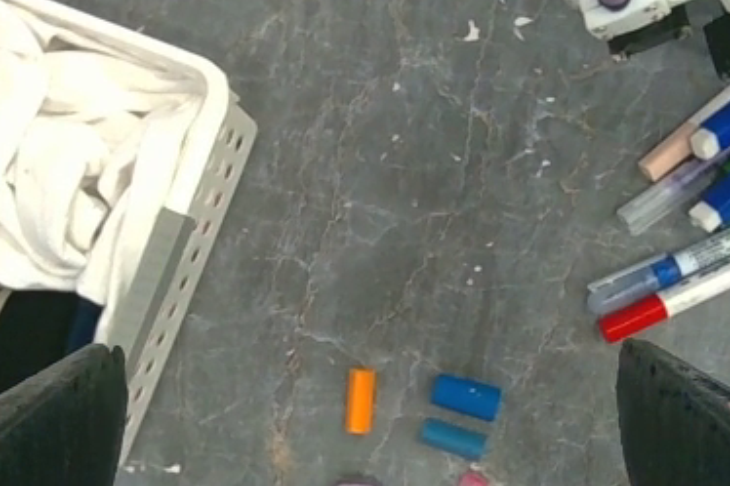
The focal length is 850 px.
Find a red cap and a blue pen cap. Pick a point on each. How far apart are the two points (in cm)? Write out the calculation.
Red cap: pixel (643, 315), depth ≈ 38.6 cm
Blue pen cap: pixel (447, 438), depth ≈ 39.7 cm
Difference across the image ≈ 10.6 cm
Depth difference = 39.7 − 38.6 = 1.1 cm
Total distance = √(difference across the image² + depth difference²) = √(10.6² + 1.1²) = 10.7 cm
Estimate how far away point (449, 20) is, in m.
0.42
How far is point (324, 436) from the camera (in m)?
0.42
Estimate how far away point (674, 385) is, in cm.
11.9
